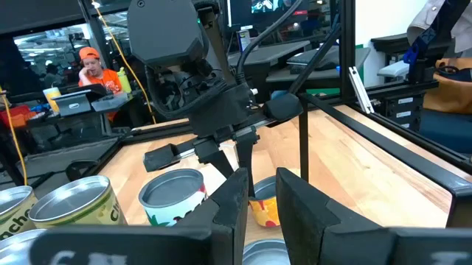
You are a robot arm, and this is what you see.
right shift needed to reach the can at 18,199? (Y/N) N
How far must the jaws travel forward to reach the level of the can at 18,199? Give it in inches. 4.6 in
